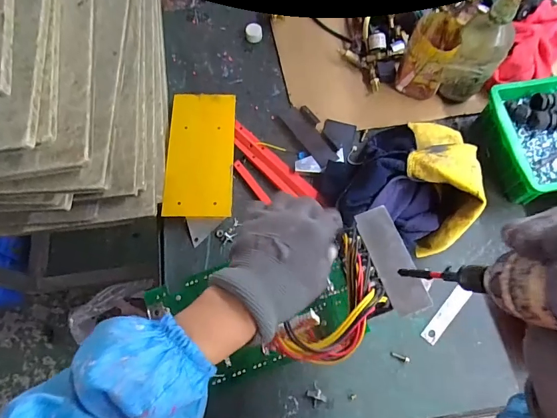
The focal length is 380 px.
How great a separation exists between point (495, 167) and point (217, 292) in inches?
20.21

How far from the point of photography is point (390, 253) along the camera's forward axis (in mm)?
433

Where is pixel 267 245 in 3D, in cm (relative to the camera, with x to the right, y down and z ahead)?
(-0.8, 2.9, 30.2)

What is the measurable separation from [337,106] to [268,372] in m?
0.43

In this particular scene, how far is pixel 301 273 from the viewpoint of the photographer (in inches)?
11.73

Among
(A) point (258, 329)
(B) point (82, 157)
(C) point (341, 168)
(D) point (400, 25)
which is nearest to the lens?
(A) point (258, 329)

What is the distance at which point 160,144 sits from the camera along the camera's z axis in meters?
0.60

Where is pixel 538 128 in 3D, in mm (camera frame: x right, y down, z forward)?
(391, -121, 573)

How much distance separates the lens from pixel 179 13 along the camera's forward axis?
0.74 metres

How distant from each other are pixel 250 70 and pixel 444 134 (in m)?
0.35

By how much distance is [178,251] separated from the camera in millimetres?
566

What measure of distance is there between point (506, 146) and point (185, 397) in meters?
0.54

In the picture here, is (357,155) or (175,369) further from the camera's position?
(357,155)

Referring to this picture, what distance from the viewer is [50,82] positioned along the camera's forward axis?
35.7 cm

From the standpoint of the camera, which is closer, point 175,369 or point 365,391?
point 175,369

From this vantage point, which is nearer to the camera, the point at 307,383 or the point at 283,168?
the point at 307,383

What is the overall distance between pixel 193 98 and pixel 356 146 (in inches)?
11.15

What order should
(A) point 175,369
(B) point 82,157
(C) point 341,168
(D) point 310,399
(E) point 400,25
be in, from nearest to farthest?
1. (A) point 175,369
2. (B) point 82,157
3. (D) point 310,399
4. (C) point 341,168
5. (E) point 400,25

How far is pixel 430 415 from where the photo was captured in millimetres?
488

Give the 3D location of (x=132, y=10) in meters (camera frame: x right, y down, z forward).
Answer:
(-0.240, -0.326, 0.627)

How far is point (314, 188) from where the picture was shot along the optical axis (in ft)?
1.94

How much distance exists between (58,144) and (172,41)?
17.81 inches

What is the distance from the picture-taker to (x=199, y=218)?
58.0 cm
